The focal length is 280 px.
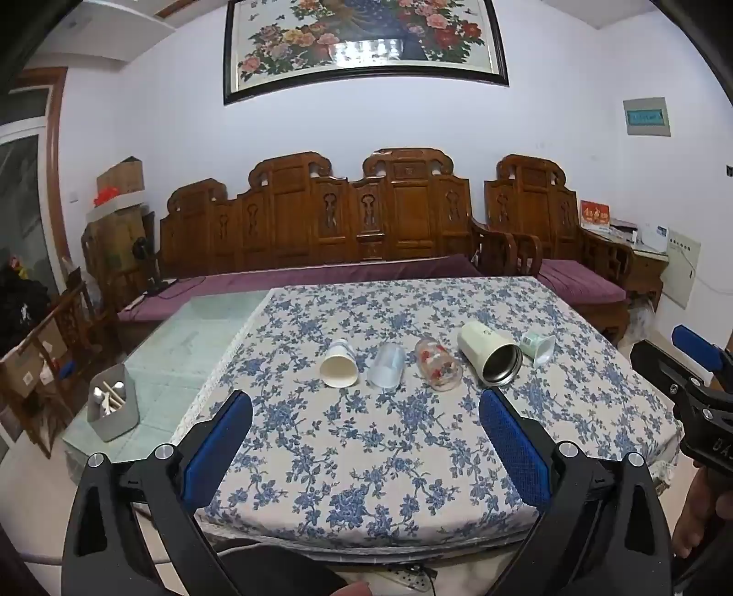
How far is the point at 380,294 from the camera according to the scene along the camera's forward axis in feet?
2.911

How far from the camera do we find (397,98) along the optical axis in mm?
1307

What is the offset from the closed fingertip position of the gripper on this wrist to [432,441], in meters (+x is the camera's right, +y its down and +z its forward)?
(0.101, 0.162, 0.258)

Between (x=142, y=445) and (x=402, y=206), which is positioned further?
(x=402, y=206)

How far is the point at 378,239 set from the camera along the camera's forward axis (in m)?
1.570

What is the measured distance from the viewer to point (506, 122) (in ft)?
4.279

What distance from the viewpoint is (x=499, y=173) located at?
144.3 cm

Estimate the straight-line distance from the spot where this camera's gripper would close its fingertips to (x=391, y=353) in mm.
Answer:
387

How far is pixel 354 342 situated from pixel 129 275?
66.44 inches

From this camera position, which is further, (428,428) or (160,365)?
(160,365)

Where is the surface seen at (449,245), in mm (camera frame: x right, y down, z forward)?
(480, -382, 1552)

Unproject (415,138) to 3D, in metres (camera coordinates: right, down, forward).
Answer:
(0.288, -1.014, 1.410)

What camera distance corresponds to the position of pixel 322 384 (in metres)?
0.527

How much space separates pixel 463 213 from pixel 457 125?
56.1 centimetres

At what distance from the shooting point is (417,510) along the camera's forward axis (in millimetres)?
287

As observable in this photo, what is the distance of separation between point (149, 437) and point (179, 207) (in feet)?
5.807

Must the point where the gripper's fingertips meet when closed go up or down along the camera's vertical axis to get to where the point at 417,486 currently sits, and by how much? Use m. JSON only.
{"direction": "down", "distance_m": 0.200}

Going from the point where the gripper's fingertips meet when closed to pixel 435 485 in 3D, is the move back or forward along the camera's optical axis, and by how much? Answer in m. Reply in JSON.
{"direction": "forward", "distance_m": 0.188}

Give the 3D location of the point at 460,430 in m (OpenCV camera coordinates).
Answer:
(0.148, 0.188, 0.400)

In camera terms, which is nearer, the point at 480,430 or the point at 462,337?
the point at 480,430

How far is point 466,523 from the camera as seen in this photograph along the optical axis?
0.264 metres

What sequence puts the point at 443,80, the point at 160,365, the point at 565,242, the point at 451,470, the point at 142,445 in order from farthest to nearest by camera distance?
the point at 565,242, the point at 443,80, the point at 160,365, the point at 142,445, the point at 451,470

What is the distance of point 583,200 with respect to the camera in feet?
4.563

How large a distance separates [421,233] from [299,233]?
2.335 ft

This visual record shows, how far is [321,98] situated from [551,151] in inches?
59.38

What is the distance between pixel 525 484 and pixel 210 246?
1.969 metres

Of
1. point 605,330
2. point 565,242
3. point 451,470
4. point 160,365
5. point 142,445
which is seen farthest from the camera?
point 565,242
